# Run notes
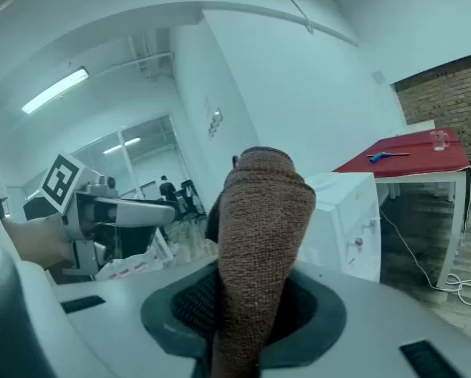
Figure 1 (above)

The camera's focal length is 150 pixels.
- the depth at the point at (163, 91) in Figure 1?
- 228.8 centimeters
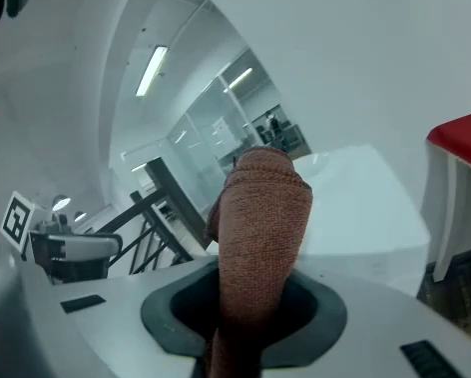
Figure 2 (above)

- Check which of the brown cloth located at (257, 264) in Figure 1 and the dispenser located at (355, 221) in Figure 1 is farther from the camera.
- the dispenser
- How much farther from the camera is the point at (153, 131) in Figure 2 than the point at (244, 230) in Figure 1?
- 358.4 centimeters
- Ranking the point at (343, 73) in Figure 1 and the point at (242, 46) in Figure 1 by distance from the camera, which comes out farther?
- the point at (343, 73) in Figure 1
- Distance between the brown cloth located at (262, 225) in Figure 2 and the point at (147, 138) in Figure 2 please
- 435.3 centimeters
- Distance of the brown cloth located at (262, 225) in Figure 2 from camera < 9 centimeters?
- yep
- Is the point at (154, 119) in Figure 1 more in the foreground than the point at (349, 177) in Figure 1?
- nope
